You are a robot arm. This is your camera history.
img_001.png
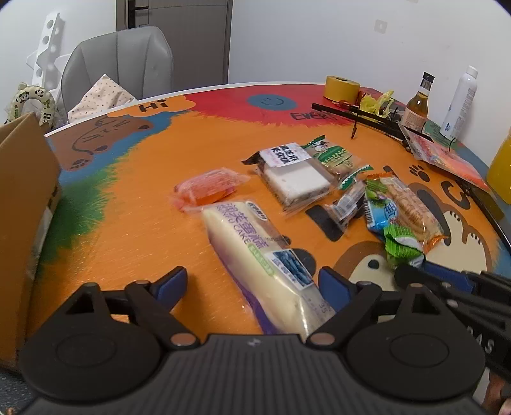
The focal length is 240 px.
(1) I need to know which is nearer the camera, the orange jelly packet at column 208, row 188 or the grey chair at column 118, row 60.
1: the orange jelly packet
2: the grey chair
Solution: 1: the orange jelly packet
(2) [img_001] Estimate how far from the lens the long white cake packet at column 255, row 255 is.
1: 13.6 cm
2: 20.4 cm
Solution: 1: 13.6 cm
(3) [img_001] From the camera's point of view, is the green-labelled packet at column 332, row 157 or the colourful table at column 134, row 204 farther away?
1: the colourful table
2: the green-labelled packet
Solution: 2: the green-labelled packet
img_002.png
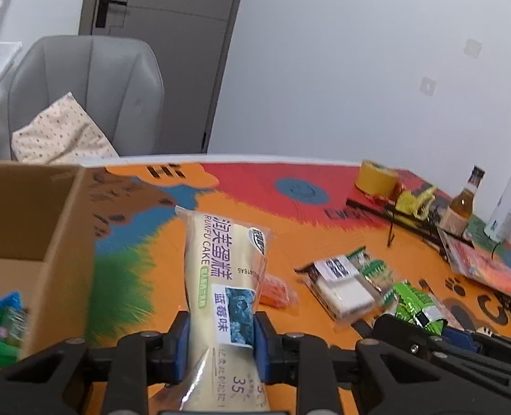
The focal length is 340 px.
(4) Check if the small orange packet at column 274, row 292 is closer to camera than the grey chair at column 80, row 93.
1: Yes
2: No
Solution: 1: Yes
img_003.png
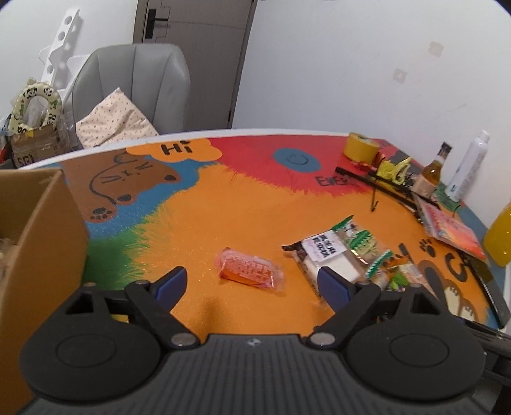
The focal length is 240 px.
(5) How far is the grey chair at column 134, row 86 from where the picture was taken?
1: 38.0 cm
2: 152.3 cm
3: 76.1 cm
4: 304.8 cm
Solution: 3: 76.1 cm
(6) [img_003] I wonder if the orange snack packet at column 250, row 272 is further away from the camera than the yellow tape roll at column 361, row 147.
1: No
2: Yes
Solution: 1: No
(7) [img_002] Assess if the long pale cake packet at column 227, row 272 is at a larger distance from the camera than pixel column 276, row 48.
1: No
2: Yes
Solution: 1: No
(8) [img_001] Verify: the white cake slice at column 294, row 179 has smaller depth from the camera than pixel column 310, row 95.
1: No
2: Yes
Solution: 2: Yes
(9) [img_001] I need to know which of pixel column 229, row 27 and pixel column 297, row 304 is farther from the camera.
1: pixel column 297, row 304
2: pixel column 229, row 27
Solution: 2: pixel column 229, row 27
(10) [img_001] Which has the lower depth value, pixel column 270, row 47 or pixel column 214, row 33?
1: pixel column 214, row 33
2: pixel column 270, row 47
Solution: 2: pixel column 270, row 47
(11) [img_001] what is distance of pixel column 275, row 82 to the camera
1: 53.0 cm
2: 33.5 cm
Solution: 1: 53.0 cm
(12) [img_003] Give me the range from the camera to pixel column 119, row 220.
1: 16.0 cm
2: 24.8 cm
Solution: 2: 24.8 cm
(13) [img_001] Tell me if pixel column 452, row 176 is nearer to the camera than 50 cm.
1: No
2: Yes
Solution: 2: Yes
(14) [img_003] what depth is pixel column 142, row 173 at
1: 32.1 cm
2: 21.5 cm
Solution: 1: 32.1 cm
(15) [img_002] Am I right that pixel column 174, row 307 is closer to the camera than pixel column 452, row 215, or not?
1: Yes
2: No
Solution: 1: Yes
